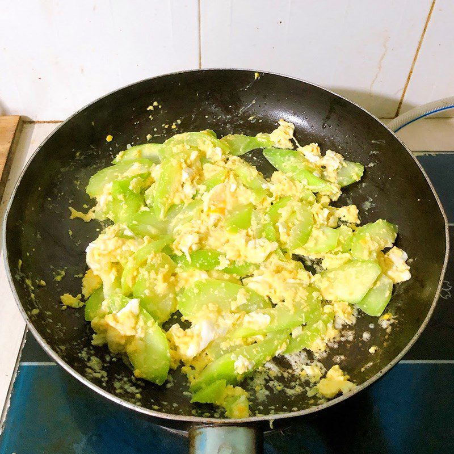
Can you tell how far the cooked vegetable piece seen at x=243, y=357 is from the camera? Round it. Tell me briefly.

Measured from the camera, the cooked vegetable piece seen at x=243, y=357 is 15 in away.

